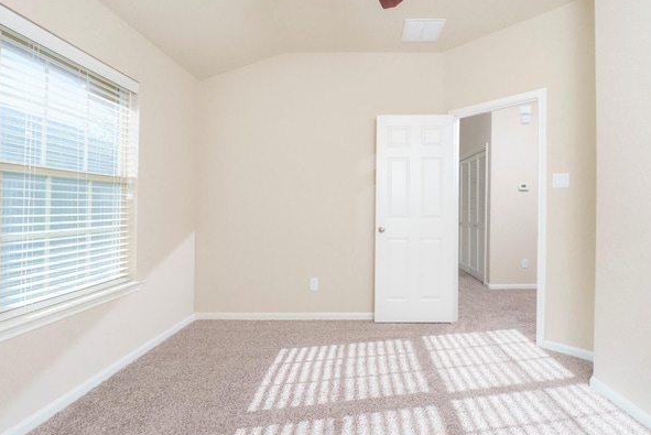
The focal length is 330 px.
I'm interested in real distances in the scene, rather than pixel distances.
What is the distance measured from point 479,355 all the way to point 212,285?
2464mm

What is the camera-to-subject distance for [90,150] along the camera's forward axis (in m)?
2.06

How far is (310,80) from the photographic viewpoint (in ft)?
10.7

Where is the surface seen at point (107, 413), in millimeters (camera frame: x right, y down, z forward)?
(-1137, 1025, 1728)

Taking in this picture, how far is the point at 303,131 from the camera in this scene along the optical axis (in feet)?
10.7

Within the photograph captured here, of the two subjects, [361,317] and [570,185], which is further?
[361,317]

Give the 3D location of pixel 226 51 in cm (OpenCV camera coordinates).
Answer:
(-87, -146, 291)

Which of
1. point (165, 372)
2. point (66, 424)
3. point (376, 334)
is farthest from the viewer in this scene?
point (376, 334)

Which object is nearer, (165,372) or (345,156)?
(165,372)

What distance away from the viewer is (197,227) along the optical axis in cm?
329

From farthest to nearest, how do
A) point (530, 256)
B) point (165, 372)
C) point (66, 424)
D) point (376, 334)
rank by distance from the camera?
point (530, 256) > point (376, 334) > point (165, 372) > point (66, 424)

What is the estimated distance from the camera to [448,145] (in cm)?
306

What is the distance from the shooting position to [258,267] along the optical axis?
3266 millimetres

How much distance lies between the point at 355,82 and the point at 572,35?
1740mm

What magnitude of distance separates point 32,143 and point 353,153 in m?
2.34

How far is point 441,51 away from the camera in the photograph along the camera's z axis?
3.14 metres

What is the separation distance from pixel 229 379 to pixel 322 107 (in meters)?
2.48

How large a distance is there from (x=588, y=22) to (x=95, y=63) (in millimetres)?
3332

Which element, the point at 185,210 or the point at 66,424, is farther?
the point at 185,210

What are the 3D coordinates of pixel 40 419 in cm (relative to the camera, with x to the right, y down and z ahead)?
(-141, 100, 165)

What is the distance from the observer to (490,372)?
212 cm

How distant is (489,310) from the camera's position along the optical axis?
139 inches

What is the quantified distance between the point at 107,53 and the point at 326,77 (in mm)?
1823
